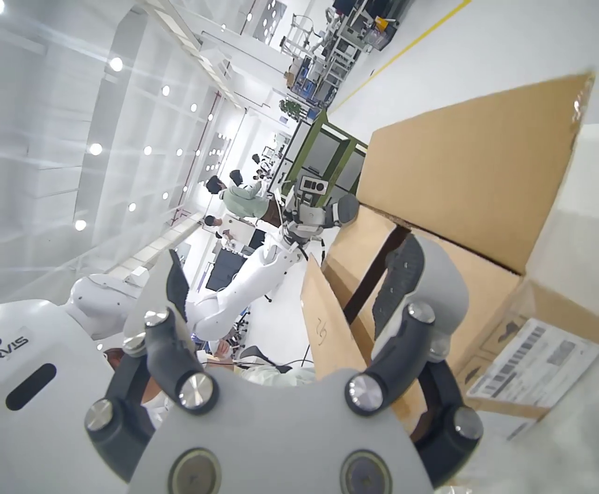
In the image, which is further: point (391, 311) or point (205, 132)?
point (205, 132)

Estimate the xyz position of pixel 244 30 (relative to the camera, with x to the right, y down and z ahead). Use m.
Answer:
(-1.260, -5.549, 5.591)

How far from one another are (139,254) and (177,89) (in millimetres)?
4303

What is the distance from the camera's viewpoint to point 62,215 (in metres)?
3.748

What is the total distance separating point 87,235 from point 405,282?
6044 millimetres

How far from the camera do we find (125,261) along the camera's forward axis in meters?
5.643

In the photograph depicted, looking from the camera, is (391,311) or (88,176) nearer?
(391,311)

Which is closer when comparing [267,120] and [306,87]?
[306,87]

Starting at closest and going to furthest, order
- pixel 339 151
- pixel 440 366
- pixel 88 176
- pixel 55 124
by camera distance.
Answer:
pixel 440 366, pixel 339 151, pixel 55 124, pixel 88 176

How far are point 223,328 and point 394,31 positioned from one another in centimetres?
471.7

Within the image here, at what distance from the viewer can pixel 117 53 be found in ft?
11.238

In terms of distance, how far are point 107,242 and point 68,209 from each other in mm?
1301

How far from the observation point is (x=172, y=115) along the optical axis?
5313 mm

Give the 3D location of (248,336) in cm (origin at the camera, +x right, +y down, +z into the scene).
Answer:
(-74.6, 168.5, 377.4)

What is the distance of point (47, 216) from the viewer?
3.482 metres

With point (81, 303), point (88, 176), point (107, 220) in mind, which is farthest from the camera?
point (107, 220)

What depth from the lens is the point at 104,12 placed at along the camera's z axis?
114.03 inches

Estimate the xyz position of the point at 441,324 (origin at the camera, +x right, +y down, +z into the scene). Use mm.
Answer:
(52, 30, 74)

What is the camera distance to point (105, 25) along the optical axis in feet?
9.867

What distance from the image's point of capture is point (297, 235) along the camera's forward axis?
45.9 centimetres

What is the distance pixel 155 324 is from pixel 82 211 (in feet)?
18.667

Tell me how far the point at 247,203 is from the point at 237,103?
5301mm

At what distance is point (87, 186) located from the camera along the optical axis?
13.041 ft
